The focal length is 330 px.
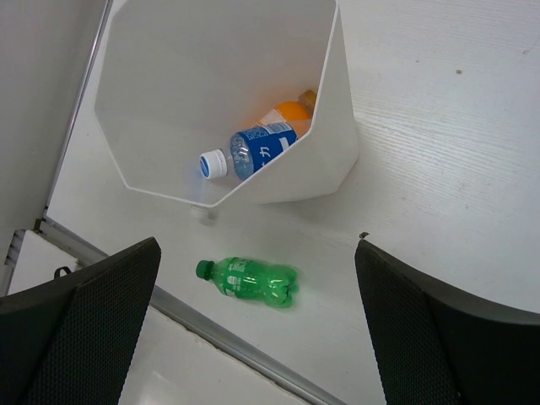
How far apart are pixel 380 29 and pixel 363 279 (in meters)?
0.465

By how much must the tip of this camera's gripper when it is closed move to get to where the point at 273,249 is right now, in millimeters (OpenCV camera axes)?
(12, 49, 373)

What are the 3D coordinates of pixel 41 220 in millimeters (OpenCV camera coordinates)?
(-551, 31, 788)

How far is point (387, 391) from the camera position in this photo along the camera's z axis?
10.8 cm

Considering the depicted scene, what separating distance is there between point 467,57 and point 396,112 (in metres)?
0.109

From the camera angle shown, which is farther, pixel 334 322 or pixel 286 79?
pixel 334 322

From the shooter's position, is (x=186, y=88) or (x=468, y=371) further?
(x=186, y=88)

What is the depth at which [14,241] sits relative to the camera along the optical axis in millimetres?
788

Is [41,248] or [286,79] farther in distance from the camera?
[41,248]

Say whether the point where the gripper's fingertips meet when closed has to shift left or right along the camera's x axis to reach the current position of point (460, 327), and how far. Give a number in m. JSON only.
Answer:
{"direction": "right", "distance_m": 0.045}

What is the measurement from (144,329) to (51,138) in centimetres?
52.0

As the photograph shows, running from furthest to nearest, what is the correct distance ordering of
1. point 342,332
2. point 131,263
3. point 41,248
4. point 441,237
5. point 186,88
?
point 41,248 → point 342,332 → point 441,237 → point 186,88 → point 131,263

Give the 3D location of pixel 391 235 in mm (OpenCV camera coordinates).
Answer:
(167, 39, 454)

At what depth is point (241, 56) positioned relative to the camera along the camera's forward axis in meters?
0.378

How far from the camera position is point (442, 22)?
0.445m

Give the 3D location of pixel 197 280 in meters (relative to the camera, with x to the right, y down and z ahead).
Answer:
(-0.128, 0.127, 0.576)

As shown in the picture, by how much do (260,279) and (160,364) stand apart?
28.1 cm

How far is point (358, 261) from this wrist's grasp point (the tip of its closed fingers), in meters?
0.046

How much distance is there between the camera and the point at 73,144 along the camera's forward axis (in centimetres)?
72.6

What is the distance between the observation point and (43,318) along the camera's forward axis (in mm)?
75

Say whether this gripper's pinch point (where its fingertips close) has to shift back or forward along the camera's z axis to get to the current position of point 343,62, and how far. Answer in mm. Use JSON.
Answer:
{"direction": "forward", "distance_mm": 98}

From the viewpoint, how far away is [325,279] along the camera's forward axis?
487 millimetres

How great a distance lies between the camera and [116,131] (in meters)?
0.295

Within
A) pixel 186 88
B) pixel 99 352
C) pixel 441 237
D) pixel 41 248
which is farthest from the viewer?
pixel 41 248

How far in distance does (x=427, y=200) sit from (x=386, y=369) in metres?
0.377

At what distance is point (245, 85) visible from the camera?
427 millimetres

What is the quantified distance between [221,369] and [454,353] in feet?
1.771
